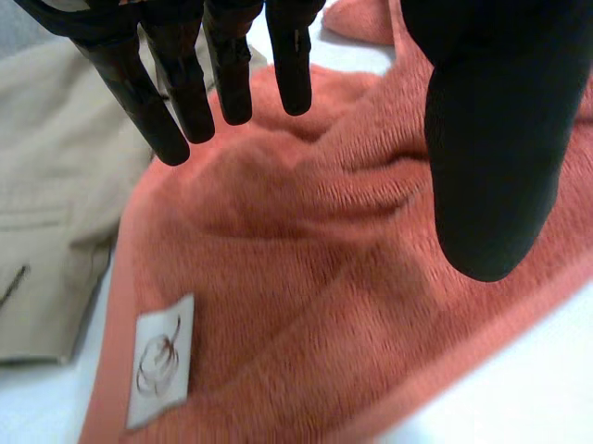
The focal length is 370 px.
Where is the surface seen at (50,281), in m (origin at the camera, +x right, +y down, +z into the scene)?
(-0.131, 0.030, 0.192)

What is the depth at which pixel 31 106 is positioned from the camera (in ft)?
0.84

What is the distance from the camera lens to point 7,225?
0.716 feet

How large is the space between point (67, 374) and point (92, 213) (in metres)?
0.09

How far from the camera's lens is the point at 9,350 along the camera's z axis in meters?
0.17

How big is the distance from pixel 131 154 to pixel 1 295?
109 mm

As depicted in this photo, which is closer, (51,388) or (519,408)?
(519,408)

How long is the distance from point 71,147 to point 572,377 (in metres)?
0.30

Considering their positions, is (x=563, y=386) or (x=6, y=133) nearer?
(x=563, y=386)

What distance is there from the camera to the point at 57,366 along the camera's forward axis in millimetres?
181

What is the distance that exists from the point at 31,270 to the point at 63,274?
0.02 m

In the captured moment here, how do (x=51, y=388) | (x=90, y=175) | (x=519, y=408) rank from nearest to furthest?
1. (x=519, y=408)
2. (x=51, y=388)
3. (x=90, y=175)

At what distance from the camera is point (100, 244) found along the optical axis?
8.30 inches

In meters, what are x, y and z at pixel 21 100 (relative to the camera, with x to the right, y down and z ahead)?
(-0.196, -0.089, 0.256)

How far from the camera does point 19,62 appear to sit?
261 millimetres

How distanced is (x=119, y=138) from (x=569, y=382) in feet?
0.92

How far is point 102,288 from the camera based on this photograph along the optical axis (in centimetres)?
20.2

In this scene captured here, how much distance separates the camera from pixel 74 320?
18.4 cm

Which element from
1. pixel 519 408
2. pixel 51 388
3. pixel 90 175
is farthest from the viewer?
pixel 90 175

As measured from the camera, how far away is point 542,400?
0.14 meters

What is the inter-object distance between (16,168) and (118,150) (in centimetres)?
6.9

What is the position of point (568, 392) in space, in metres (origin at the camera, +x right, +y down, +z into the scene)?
(0.103, 0.064, 0.138)

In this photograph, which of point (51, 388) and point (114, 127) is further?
point (114, 127)
